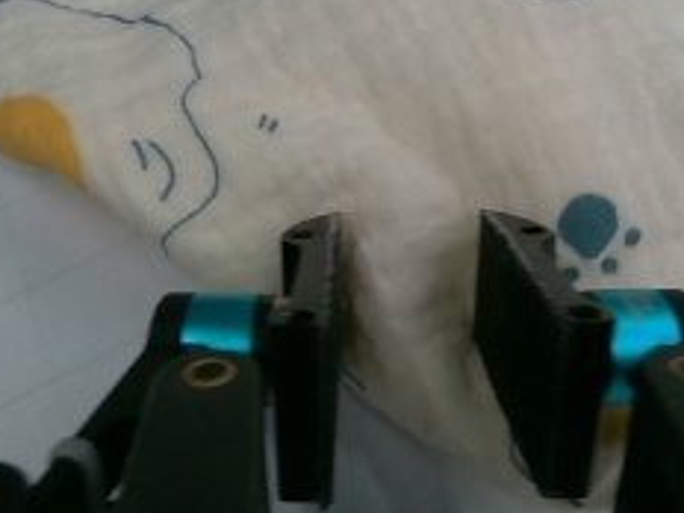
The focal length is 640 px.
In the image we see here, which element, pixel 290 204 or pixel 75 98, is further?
pixel 75 98

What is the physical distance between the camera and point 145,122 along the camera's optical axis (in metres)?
0.129

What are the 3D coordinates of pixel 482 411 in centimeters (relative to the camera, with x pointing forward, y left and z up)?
(9.1, -2.0, -2.2)

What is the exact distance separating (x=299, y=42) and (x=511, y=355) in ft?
0.244

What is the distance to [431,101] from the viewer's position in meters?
0.110

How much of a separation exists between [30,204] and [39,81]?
0.027 metres

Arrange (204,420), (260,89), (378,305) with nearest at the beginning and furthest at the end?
(204,420) → (378,305) → (260,89)

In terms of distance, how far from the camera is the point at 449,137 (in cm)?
10.7

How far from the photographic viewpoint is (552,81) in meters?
0.105

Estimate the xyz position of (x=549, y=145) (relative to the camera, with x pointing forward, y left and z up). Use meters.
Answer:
(0.100, -0.032, 0.017)

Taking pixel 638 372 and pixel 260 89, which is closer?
pixel 638 372

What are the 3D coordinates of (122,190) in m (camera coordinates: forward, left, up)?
(0.121, 0.041, 0.013)

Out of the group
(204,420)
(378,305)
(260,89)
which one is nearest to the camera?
(204,420)

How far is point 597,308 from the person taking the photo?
0.239 ft

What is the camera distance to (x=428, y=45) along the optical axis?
0.116 m

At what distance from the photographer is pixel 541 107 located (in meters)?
0.102

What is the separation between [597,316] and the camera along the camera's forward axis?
0.072 metres

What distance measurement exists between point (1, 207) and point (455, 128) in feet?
0.291

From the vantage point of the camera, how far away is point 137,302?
0.115 meters

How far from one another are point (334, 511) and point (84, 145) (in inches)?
3.22

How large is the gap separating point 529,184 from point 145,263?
0.067 meters

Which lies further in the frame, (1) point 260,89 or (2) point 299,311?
(1) point 260,89

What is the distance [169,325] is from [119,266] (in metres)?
0.044
